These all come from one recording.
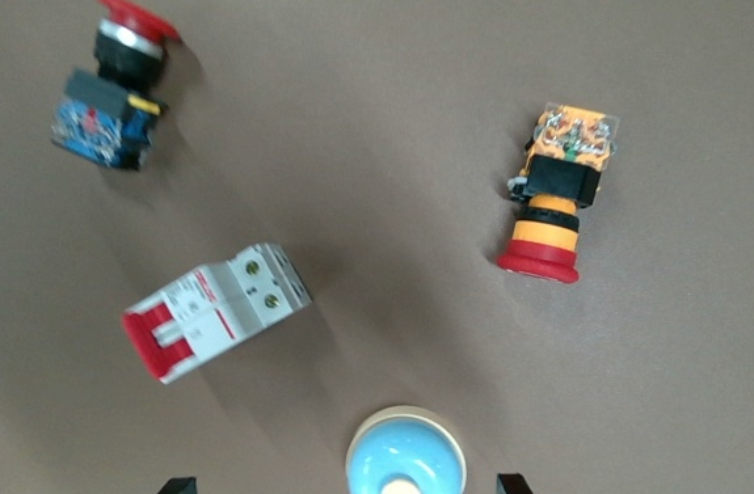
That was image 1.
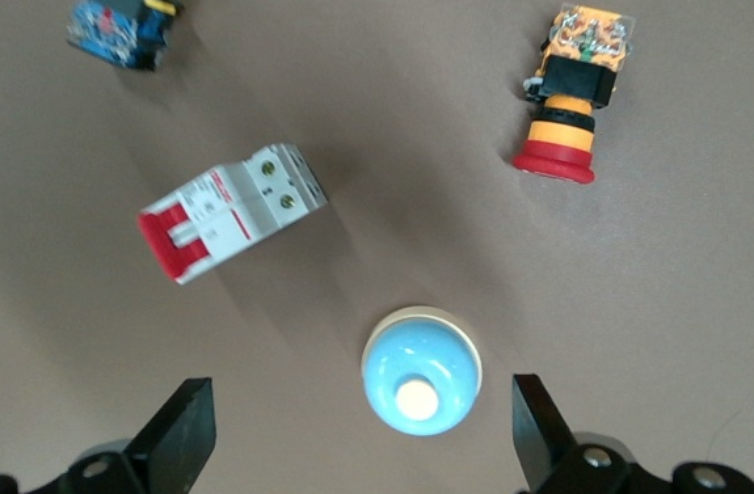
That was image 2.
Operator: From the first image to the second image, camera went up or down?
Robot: Down.
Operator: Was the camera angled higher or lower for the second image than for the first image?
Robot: Lower.
